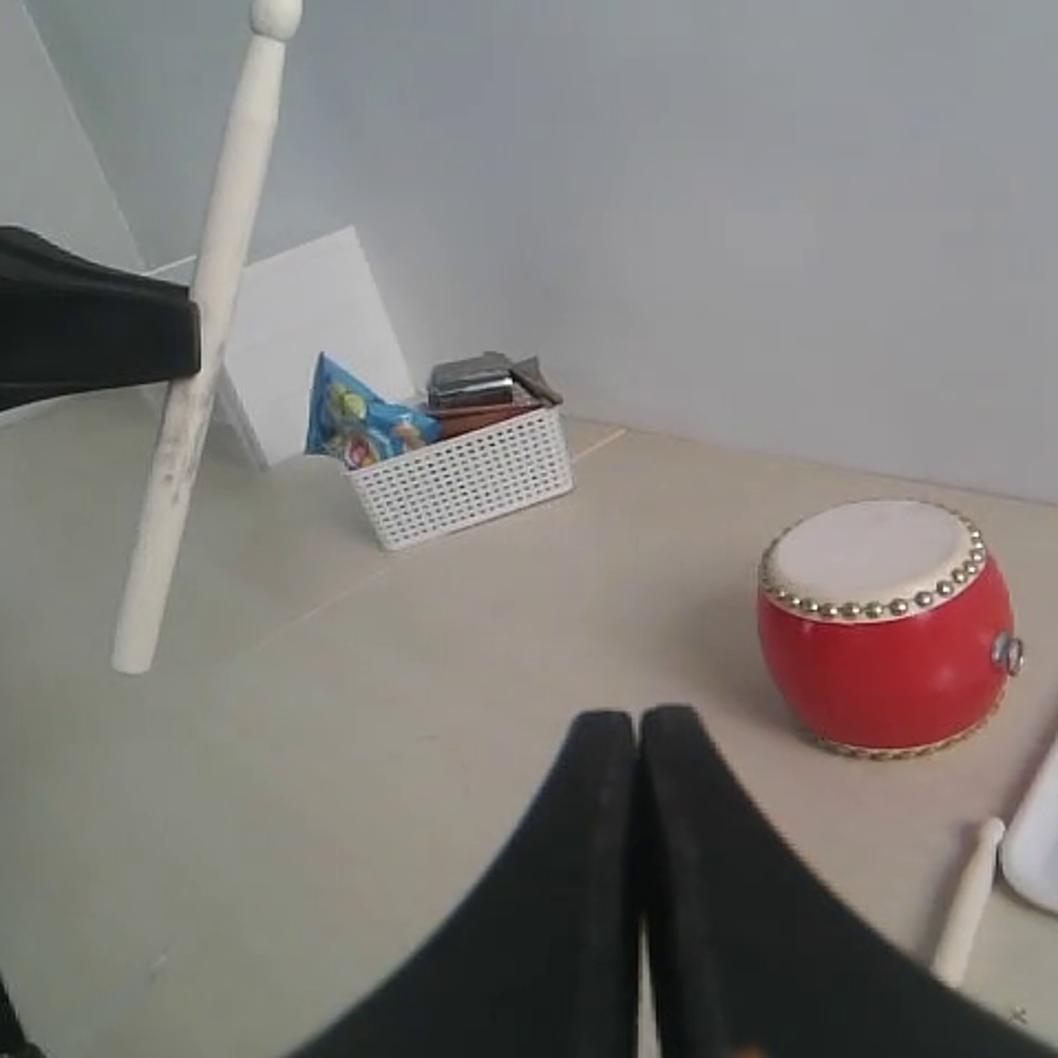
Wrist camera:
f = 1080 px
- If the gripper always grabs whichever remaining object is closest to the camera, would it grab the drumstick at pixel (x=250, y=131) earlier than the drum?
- yes
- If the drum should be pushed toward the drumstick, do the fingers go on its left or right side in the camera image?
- right
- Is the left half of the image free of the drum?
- yes
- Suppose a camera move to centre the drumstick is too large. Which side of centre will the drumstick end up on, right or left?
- right
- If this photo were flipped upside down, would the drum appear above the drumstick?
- yes
